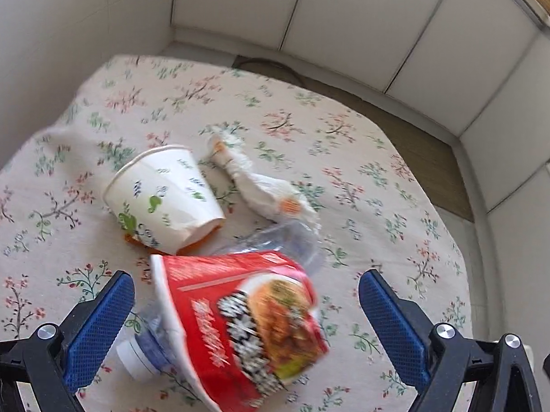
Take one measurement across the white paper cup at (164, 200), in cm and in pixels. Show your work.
Real size ≈ 7.9 cm
Opposite edges: (121, 228), (203, 176)
Size in the image = √((203 − 121)² + (228 − 176)²) = 97 px
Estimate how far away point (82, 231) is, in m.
0.219
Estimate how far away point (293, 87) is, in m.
0.385
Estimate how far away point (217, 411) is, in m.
0.128
